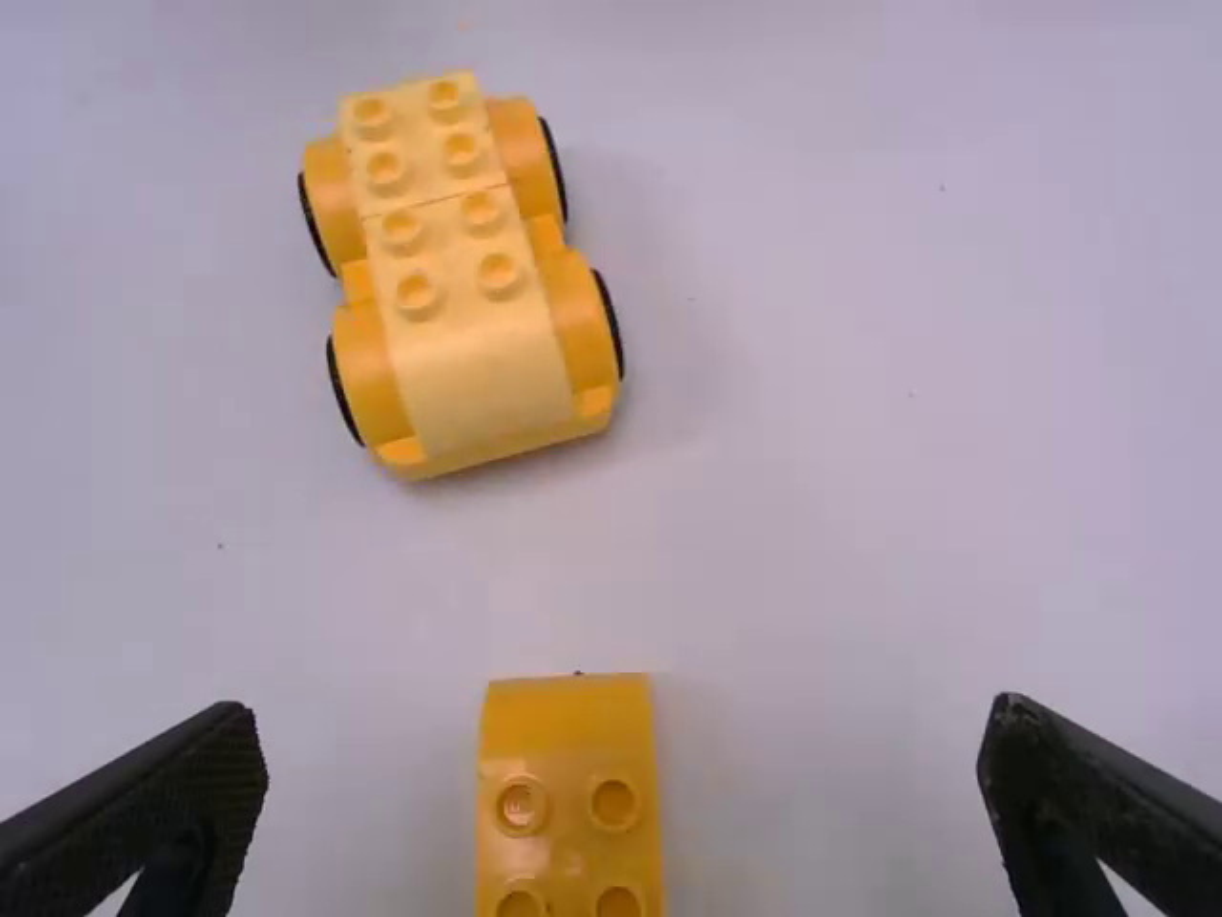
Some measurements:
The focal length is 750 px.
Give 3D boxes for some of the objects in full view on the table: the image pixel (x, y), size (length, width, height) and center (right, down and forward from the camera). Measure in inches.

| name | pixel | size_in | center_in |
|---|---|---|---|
| yellow toy brick | [468, 331] | [3.2, 2.2, 1.7] | [-1.3, -1.5, 6.6] |

